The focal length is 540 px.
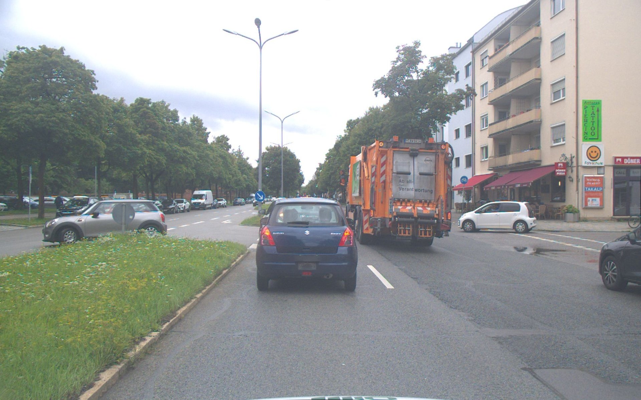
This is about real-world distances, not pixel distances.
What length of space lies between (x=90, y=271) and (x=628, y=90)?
110 ft

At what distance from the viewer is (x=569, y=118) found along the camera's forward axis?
111ft

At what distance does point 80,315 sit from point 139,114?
166ft

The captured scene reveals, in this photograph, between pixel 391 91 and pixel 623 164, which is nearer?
pixel 623 164

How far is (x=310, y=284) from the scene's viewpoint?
9064 mm

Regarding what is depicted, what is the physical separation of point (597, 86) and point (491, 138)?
15.1 metres

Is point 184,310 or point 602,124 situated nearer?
point 184,310

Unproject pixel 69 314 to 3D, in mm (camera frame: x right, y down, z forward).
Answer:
(-2781, 1221, 5848)

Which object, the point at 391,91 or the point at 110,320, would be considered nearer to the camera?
the point at 110,320

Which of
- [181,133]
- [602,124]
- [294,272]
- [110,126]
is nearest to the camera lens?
[294,272]

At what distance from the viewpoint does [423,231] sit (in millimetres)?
15819

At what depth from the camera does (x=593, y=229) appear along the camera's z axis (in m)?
27.1

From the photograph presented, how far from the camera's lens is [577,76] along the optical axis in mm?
32679

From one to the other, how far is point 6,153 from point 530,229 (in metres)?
31.4

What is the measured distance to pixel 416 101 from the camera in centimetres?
3753

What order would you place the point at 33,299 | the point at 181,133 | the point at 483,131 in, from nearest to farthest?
the point at 33,299
the point at 483,131
the point at 181,133

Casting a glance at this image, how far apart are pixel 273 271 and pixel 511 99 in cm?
3796

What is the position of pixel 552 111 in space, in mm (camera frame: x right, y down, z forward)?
(15188, -5462, 36164)

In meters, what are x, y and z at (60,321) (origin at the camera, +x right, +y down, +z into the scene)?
(-2.67, 1.20, 5.42)

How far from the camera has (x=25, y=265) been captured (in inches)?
383

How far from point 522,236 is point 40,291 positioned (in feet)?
63.0

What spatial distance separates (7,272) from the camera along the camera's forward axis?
8.83 meters

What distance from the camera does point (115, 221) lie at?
17.3m
